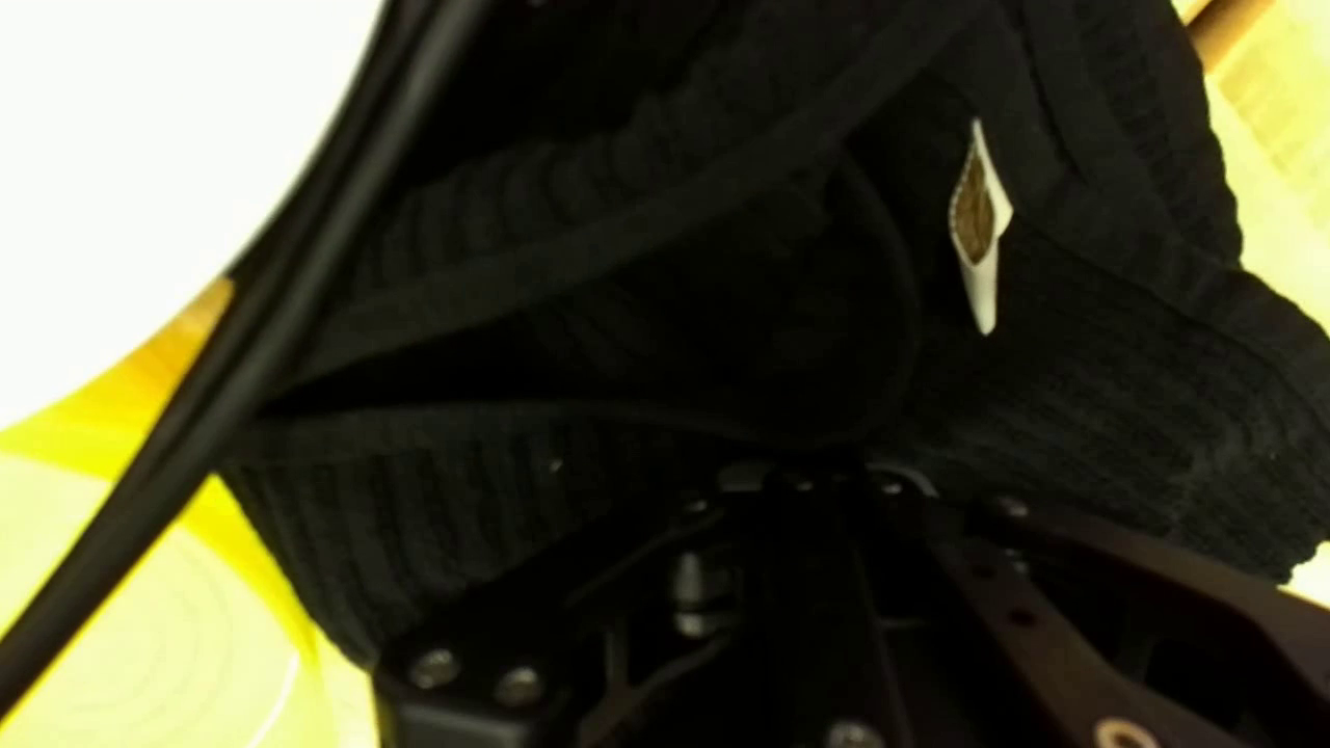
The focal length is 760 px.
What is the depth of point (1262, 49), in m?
0.192
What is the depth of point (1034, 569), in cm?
11.4
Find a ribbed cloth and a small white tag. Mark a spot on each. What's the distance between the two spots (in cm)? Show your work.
Ribbed cloth: pixel (648, 302), depth ≈ 15.8 cm
Small white tag: pixel (981, 206), depth ≈ 16.5 cm
Gap in the image plane ≈ 7.5 cm
Depth gap = 16.5 - 15.8 = 0.7 cm
Straight-line distance = √(gap in the image plane² + depth gap²) = √(7.5² + 0.7²) = 7.5 cm
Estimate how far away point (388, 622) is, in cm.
14.2
